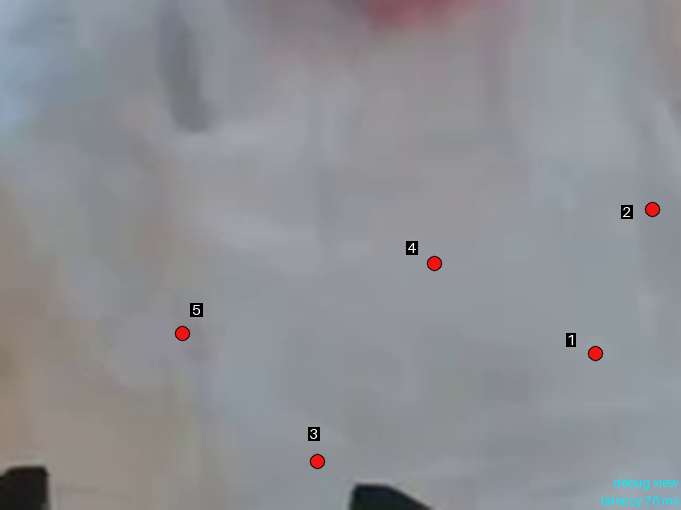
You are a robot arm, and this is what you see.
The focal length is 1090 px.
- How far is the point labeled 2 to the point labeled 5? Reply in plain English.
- The distance is about 0.133 meters.
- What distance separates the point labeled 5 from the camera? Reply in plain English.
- 0.260 meters from the camera.
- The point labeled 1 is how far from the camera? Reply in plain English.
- Looks like 0.307 meters.
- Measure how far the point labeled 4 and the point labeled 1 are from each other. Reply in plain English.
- About 0.054 meters, straight-line.
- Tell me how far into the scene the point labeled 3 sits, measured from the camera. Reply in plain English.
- Around 0.276 meters.
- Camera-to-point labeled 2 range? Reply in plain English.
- The camera is 0.312 meters from the point labeled 2.
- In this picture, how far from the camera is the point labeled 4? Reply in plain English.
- The depth is 0.287 meters.
